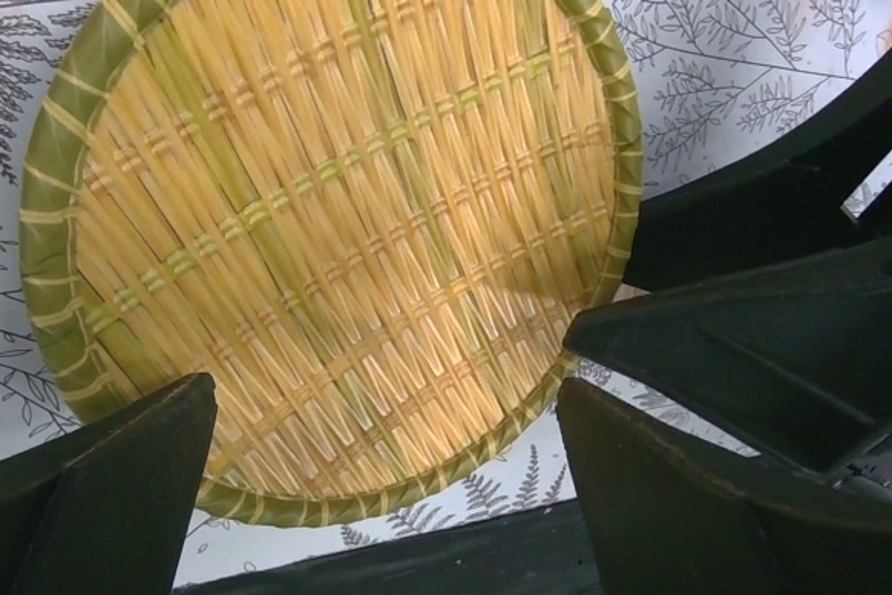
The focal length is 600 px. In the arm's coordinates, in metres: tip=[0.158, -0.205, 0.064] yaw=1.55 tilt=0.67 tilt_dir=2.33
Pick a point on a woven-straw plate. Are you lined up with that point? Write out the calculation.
Woven-straw plate: at (333, 174)
Going straight down, the gripper lands at: (327, 333)
Error right in the picture ≈ 0.004 m
Error up in the picture ≈ 0.046 m
Picture right, in the arm's axes = (cos(yaw), sin(yaw)) = (cos(1.55), sin(1.55)) = (0.021, 1.000)
Picture up, in the arm's axes = (-sin(yaw), cos(yaw)) = (-1.000, 0.021)
Move = error right × picture right + error up × picture up = 0.004 × (0.021, 1.000) + 0.046 × (-1.000, 0.021) = (-0.046, 0.005) m
Target = tip + move = (0.158, -0.205) + (-0.046, 0.005) = (0.112, -0.200) m
Length of the move = √((-0.046)² + 0.005²) = 0.046 m
Lined up (within 0.02 m)? 0.046 ≥ 0.02, so no
